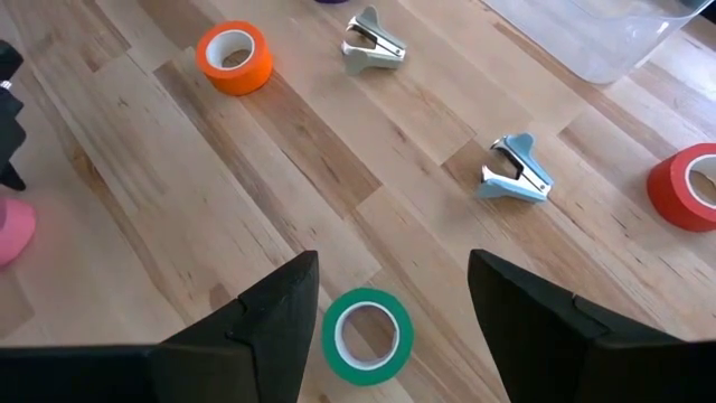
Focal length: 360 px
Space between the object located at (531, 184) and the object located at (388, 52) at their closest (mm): 110
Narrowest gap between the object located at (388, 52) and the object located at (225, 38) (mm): 64
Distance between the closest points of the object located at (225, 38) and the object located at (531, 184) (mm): 199
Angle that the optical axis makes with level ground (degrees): 72
